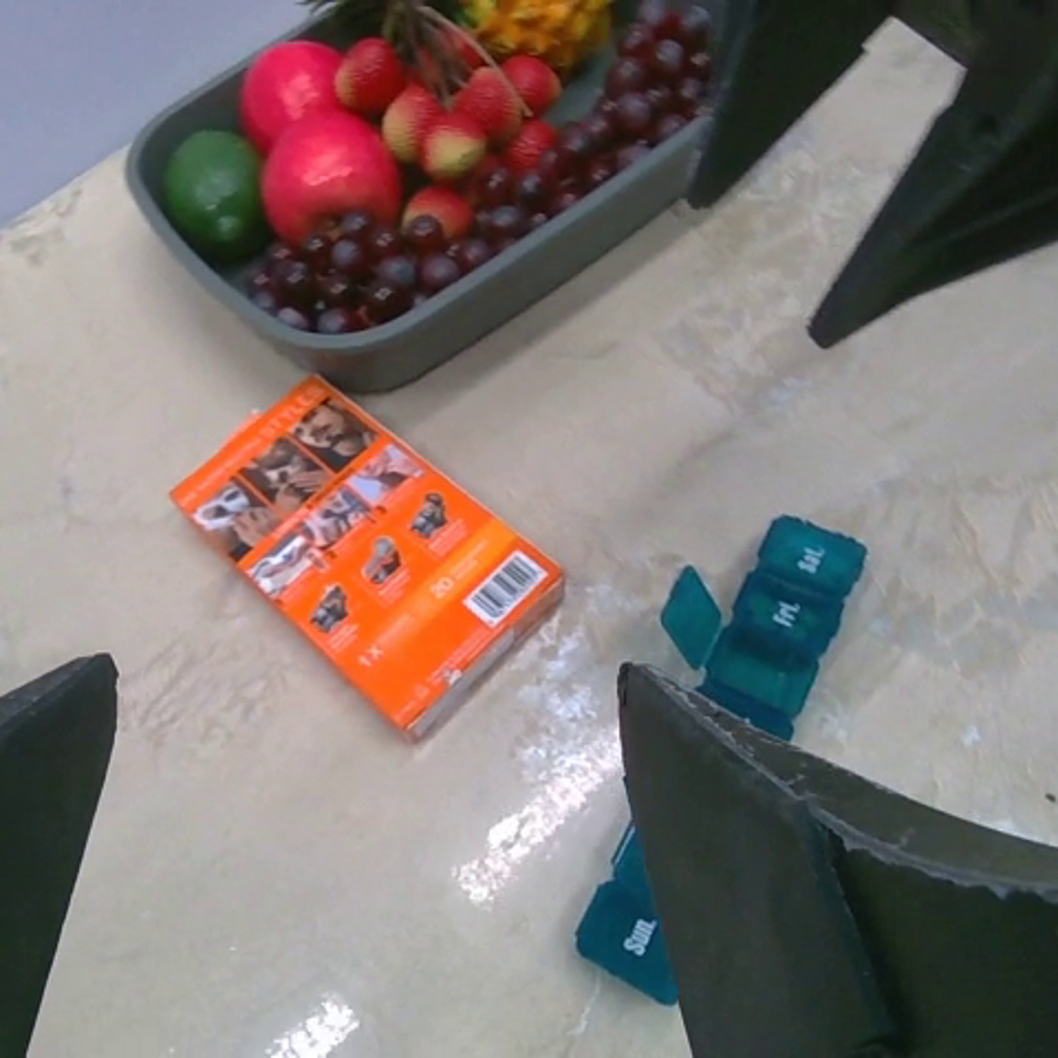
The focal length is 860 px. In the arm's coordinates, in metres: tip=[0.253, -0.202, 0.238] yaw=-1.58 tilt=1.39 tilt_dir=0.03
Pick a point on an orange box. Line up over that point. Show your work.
Orange box: at (369, 549)
Going straight down, the gripper lands at: (493, 887)
Offset right in the image ≈ -0.047 m
Offset up in the image ≈ 0.142 m
Image right, in the arm's axes = (cos(yaw), sin(yaw)) = (cos(-1.58), sin(-1.58)) = (-0.009, -1.000)
Image up, in the arm's axes = (-sin(yaw), cos(yaw)) = (1.000, -0.009)
Move = offset right × image right + offset up × image up = -0.047 × (-0.009, -1.000) + 0.142 × (1.000, -0.009) = (0.142, 0.046) m
New position = tip + move = (0.253, -0.202) + (0.142, 0.046) = (0.395, -0.156) m
Length of the move = √(0.142² + 0.046²) = 0.149 m
Already lined up (within 0.02 m)? 0.149 ≥ 0.02, so no
